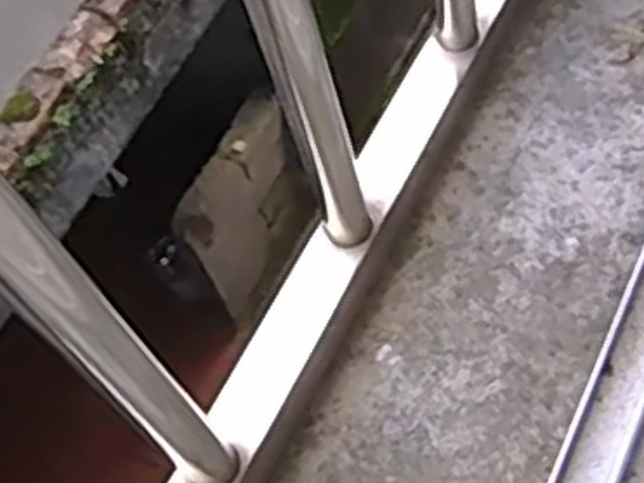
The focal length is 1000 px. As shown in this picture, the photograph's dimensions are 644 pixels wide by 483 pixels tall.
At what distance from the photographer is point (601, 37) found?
1.598ft

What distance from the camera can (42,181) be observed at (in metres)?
2.874

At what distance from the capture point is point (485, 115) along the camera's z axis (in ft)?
1.572

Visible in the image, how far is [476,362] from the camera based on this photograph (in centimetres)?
41.1

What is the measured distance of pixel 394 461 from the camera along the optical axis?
15.58 inches

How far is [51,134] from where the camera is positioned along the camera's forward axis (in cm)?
286.8

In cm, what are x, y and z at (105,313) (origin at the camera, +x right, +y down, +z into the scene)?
(-5.7, 1.9, 27.9)

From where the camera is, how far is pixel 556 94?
18.73 inches

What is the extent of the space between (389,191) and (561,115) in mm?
100

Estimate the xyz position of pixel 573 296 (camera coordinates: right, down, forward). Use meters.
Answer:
(0.109, 0.023, 0.417)

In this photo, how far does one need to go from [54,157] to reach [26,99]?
0.166 metres

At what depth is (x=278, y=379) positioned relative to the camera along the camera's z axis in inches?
15.85

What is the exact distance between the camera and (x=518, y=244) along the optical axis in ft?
1.431

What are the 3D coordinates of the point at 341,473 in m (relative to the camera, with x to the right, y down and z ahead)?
(0.009, 0.092, 0.400)
